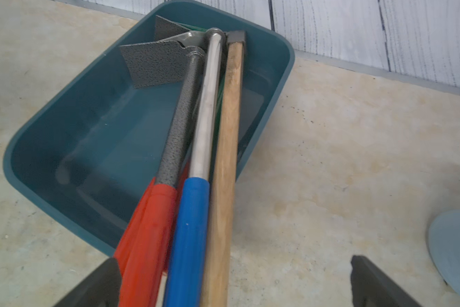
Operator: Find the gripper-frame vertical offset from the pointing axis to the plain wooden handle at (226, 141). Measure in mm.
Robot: 41 mm down.
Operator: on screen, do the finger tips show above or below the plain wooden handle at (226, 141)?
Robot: Below.
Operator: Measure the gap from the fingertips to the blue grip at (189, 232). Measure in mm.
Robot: 109 mm.
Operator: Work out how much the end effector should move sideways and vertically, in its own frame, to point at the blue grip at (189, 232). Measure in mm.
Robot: 41 mm left and 69 mm down.
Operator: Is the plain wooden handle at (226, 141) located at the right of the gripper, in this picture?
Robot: No.
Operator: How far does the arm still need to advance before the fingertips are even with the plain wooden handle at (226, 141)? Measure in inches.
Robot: 6.4 in.
